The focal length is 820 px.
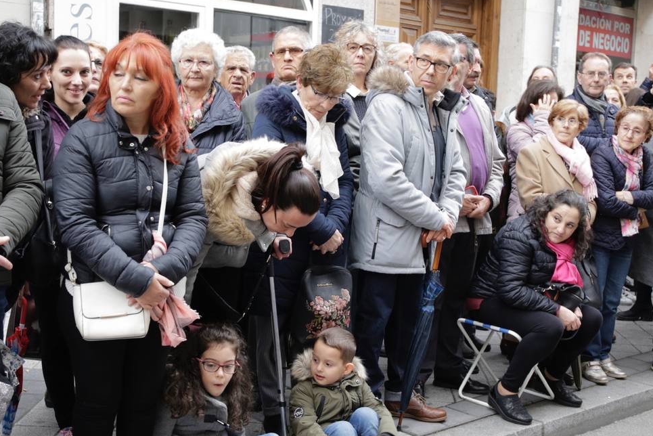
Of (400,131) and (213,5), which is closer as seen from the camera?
(400,131)

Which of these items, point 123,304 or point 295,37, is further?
point 295,37

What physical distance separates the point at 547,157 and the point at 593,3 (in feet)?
29.7

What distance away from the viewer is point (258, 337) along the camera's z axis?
410cm

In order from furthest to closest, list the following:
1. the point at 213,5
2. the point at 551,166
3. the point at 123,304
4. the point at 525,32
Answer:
the point at 525,32
the point at 213,5
the point at 551,166
the point at 123,304

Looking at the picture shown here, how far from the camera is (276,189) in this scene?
11.8 feet

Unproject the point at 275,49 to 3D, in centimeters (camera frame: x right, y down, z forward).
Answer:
(-33, -109, 533)

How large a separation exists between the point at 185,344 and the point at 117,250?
0.76 meters

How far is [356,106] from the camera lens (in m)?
5.01

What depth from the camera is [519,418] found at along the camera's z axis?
4847 millimetres

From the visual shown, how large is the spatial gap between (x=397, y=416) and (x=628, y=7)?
38.0 feet

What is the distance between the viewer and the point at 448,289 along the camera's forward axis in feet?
17.6

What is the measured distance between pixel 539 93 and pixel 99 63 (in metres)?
3.13

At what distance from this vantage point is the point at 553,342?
4.91 metres

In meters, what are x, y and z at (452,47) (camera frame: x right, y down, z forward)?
(0.73, -0.99, 4.77)

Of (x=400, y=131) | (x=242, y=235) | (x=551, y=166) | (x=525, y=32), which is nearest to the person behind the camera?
(x=242, y=235)

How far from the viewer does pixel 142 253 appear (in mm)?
3112

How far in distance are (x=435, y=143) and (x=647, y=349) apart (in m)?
3.32

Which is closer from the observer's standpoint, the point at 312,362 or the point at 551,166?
the point at 312,362

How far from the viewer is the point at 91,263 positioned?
2.97 m

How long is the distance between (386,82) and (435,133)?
1.41 ft

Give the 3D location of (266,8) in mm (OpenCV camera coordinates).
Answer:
(-681, -2363, 9289)

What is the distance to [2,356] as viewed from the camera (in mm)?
3102
